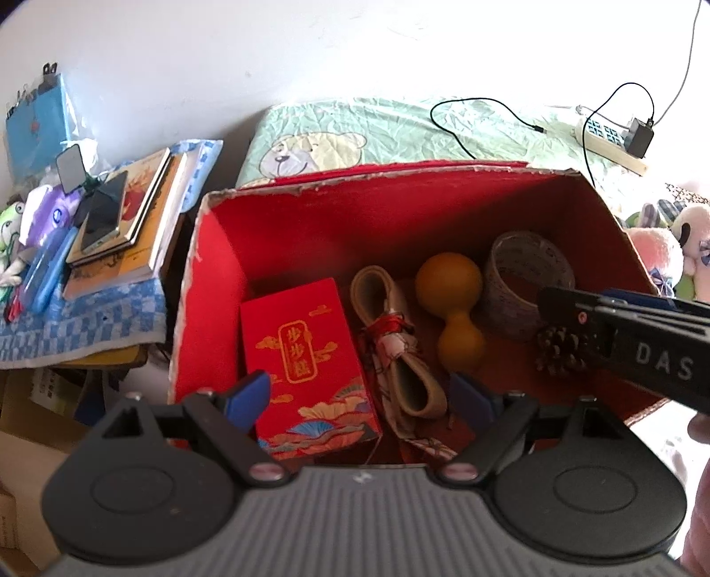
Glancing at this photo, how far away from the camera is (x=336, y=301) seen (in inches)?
9.91

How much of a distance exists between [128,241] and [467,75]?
2.063ft

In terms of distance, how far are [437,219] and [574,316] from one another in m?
0.148

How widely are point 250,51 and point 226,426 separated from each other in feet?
1.991

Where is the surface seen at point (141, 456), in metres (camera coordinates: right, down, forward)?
(-0.049, 0.035, 0.054)

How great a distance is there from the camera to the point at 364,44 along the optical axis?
1.480ft

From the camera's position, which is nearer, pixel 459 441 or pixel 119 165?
pixel 459 441

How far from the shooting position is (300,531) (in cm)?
4.3

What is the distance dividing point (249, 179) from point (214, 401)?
38.8 cm

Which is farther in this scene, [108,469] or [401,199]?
[401,199]

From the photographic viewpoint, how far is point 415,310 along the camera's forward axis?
0.289 metres

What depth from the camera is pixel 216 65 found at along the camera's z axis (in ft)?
1.458

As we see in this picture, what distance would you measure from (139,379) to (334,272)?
77.9 centimetres

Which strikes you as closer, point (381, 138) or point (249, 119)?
point (381, 138)

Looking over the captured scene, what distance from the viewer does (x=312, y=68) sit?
1.586ft

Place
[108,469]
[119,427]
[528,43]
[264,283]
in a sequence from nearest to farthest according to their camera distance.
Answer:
1. [108,469]
2. [119,427]
3. [264,283]
4. [528,43]

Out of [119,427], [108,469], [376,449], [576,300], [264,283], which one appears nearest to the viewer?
[108,469]

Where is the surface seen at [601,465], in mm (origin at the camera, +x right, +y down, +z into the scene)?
(52, 37, 51)

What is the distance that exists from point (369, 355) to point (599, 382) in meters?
0.198

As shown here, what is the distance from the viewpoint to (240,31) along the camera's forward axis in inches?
15.64

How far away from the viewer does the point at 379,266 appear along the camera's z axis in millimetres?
292

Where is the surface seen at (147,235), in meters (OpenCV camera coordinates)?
(-0.285, -0.079, 0.360)

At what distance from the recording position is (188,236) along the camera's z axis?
1.375 feet
